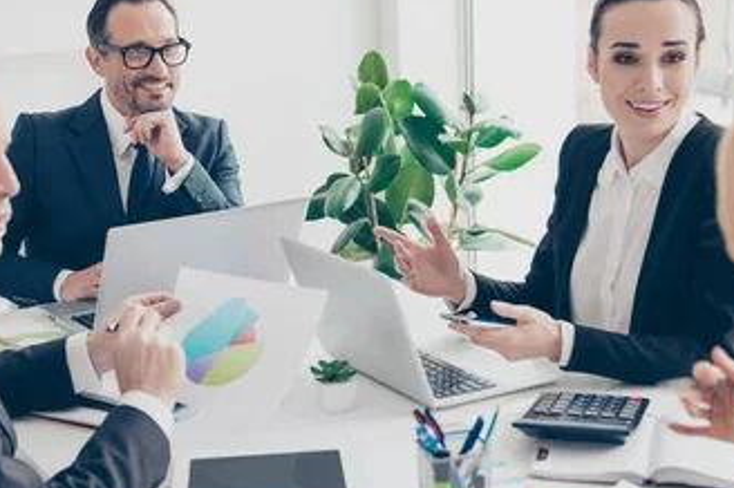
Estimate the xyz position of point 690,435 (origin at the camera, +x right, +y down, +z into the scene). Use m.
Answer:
(0.41, 0.25, 1.62)

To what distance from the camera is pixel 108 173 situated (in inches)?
116

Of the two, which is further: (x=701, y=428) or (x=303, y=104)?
(x=303, y=104)

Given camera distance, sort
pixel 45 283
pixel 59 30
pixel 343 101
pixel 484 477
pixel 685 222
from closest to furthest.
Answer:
pixel 484 477 → pixel 685 222 → pixel 45 283 → pixel 59 30 → pixel 343 101

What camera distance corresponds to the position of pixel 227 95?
4.53 metres

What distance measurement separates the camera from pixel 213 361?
1.97 meters

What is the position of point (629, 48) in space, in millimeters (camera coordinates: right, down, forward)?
(493, -368, 2368)

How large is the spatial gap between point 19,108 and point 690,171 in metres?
2.63

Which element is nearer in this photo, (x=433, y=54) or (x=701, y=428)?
(x=701, y=428)

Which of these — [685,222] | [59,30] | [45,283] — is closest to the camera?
[685,222]

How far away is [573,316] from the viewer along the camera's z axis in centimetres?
252

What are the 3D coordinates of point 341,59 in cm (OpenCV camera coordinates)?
(-10, -71, 479)

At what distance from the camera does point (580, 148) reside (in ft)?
8.38

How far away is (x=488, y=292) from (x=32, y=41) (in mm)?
2151

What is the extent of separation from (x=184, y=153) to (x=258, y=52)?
169cm

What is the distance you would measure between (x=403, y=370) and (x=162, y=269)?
0.53m

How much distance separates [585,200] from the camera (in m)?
2.50

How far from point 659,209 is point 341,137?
2449mm

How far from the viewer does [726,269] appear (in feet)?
7.05

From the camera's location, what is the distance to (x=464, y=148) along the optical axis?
408 centimetres

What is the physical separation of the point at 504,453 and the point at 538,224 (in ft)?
11.1

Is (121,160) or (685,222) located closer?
(685,222)

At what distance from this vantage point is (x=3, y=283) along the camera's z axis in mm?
2755
